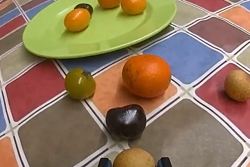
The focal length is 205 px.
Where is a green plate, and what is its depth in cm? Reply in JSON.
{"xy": [131, 35], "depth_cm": 21.8}
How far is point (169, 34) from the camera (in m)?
0.238
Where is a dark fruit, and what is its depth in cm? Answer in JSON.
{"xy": [85, 6], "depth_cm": 25.9}
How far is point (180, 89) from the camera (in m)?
0.181
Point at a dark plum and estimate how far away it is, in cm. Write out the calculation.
Pixel: (126, 125)
Edges: (106, 128), (146, 119)
Apparent size = sqrt((146 - 106)^2 + (128 - 119)^2) = 41 px
Real size ≈ 3.0 cm
Distance = focal length * real size / apparent size = 205 * 3.0 / 41 = 15.0 cm
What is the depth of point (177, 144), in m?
0.149
